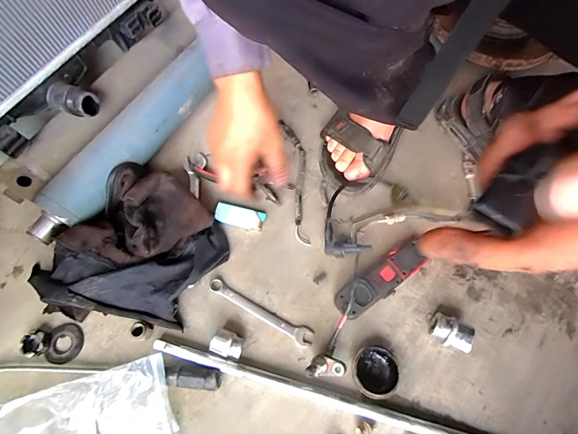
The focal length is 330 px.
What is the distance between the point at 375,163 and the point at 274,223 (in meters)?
0.176

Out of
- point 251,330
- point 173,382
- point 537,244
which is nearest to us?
point 537,244

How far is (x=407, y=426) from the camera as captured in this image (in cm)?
38.2

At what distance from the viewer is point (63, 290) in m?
0.410

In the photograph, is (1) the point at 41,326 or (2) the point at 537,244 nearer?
(2) the point at 537,244

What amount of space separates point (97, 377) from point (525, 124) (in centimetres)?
47.8

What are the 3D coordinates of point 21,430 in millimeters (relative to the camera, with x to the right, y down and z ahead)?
(-307, 245, 378)

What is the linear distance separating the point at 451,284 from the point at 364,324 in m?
0.142

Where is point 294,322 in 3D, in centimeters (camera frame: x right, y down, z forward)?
(0.7, 14.2, 44.0)

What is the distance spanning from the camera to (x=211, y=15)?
1.075ft

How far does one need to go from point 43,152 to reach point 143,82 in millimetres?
176

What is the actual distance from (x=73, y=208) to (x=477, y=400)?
0.566 m

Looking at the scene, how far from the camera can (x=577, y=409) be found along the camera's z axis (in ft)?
1.320

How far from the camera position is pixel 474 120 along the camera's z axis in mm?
492

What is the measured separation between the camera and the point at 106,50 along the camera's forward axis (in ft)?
1.759

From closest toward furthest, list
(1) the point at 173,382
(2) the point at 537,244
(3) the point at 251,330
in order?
(2) the point at 537,244 → (1) the point at 173,382 → (3) the point at 251,330

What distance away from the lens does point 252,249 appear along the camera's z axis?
0.476 meters

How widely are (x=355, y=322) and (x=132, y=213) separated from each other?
0.335m

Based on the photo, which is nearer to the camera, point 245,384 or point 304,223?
point 245,384

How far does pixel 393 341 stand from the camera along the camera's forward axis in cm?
43.3

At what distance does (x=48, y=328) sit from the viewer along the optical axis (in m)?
0.427

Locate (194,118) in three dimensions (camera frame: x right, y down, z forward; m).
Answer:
(-0.156, -0.161, 0.540)
